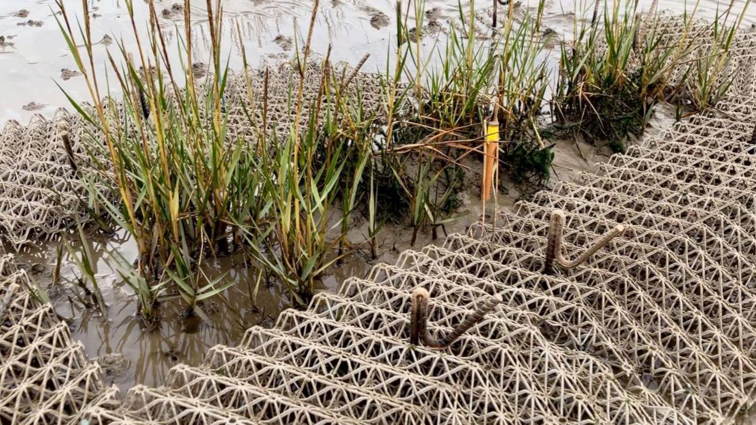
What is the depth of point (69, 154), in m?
2.707
